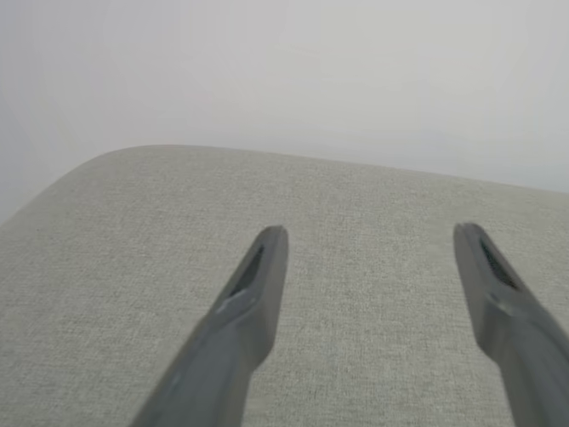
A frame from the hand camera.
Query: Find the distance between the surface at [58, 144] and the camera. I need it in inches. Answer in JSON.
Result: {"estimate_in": 27.2}
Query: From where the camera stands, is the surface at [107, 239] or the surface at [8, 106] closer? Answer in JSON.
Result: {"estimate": "surface at [107, 239]"}
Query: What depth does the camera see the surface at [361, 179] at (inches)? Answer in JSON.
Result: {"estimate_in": 16.7}
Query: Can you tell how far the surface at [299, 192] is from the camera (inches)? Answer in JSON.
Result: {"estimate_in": 15.8}
